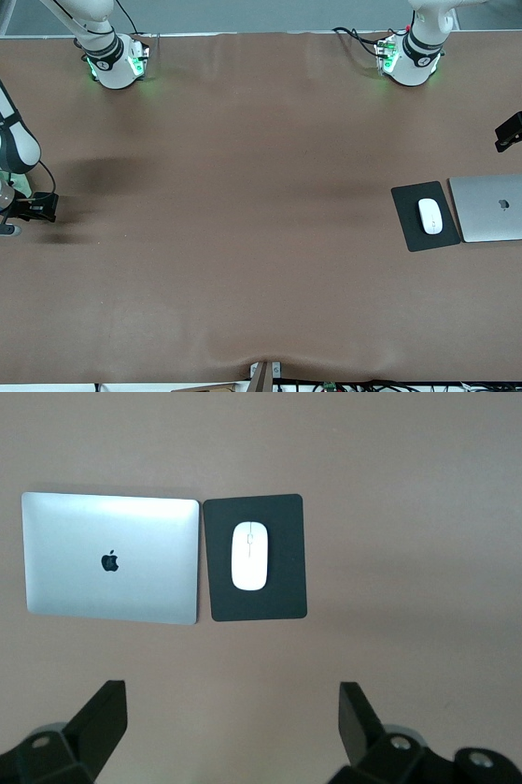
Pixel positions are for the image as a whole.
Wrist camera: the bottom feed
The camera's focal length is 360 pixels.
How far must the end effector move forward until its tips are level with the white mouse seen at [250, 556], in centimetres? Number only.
42.5
